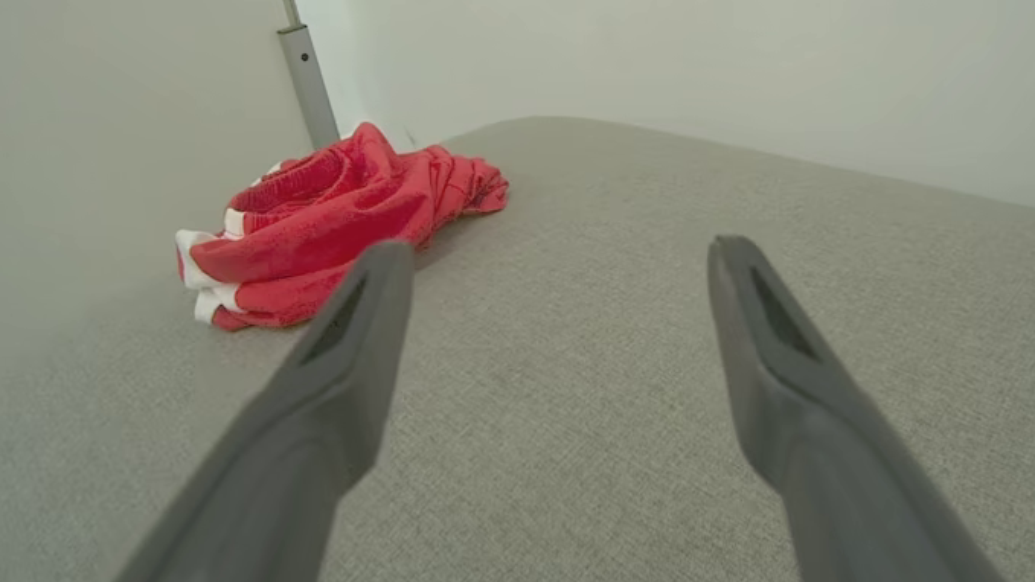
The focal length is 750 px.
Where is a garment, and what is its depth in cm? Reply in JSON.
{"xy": [298, 235], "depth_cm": 38.0}
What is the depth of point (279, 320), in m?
0.384
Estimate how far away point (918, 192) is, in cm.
42.3
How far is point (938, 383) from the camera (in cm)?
27.6
